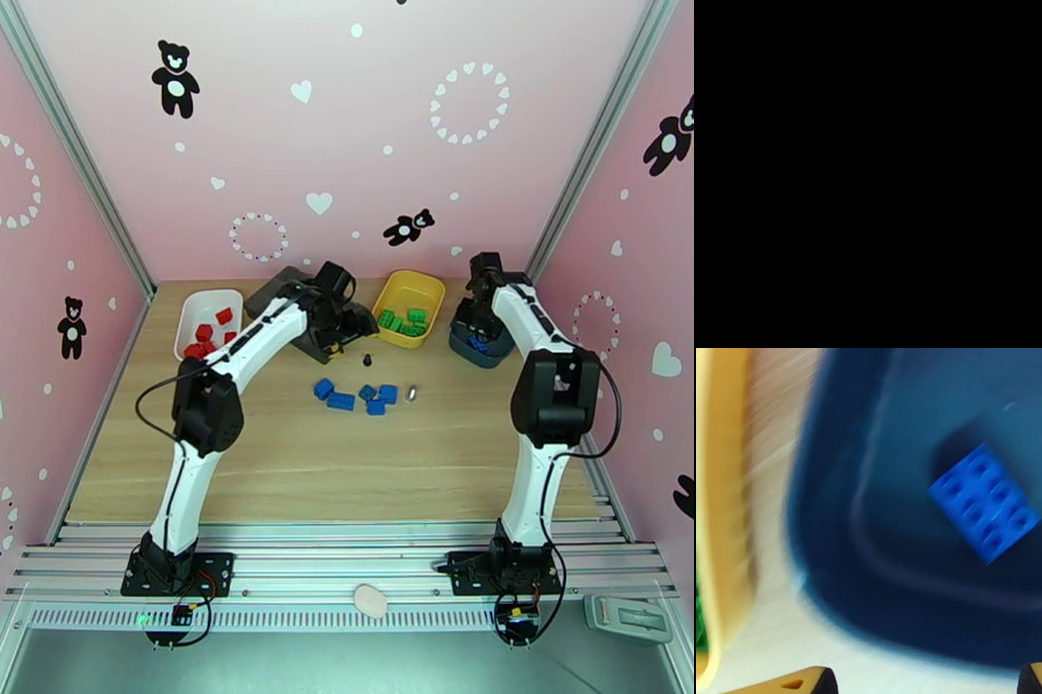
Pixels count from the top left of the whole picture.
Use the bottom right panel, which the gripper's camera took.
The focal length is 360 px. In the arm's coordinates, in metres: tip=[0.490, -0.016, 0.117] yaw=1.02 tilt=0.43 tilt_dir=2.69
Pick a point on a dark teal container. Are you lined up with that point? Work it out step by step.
Dark teal container: pixel (827, 497)
Where the gripper would land: (935, 591)
Error right in the image ≈ -0.047 m
Error up in the image ≈ 0.052 m
Image right, in the arm's axes = (cos(yaw), sin(yaw)) = (cos(1.02), sin(1.02)) = (0.523, 0.852)
Image up, in the arm's axes = (-sin(yaw), cos(yaw)) = (-0.852, 0.523)
Move = error right × image right + error up × image up = -0.047 × (0.523, 0.852) + 0.052 × (-0.852, 0.523) = (-0.069, -0.013) m
New position = tip + move = (0.490, -0.016) + (-0.069, -0.013) = (0.421, -0.029) m
Distance to move = √((-0.069)² + (-0.013)²) = 0.070 m
Lined up (within 0.02 m)? 0.070 ≥ 0.02, so no
